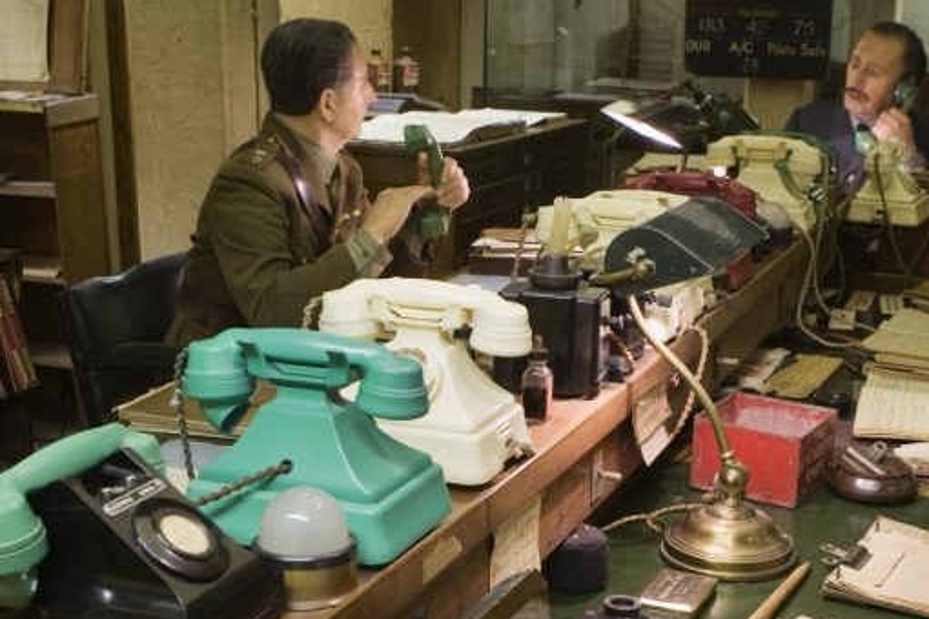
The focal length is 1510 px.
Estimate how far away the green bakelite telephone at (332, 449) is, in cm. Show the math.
Edge pixels: (188, 489), (449, 489)
True size across the line of sight ≈ 24.9 cm
Apparent size = 449 - 188 = 261 px
Depth = focal length × true size / apparent size = 1510 × 24.9 / 261 = 144.1 cm
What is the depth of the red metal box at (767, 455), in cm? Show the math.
Edge pixels: (691, 439), (829, 464)
True size across the line of sight ≈ 22.5 cm
Apparent size = √((829 - 691)² + (464 - 439)²) = 140 px
Depth = focal length × true size / apparent size = 1510 × 22.5 / 140 = 242.7 cm
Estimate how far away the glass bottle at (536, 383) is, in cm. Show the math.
Edge pixels: (538, 336), (533, 423)
True size across the line of sight ≈ 11.3 cm
Apparent size = √((538 - 533)² + (423 - 336)²) = 87 px
Depth = focal length × true size / apparent size = 1510 × 11.3 / 87 = 196.1 cm
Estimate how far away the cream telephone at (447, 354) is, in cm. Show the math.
Edge pixels: (319, 328), (531, 329)
True size across the line of sight ≈ 24.4 cm
Apparent size = √((531 - 319)² + (329 - 328)²) = 212 px
Depth = focal length × true size / apparent size = 1510 × 24.4 / 212 = 173.8 cm
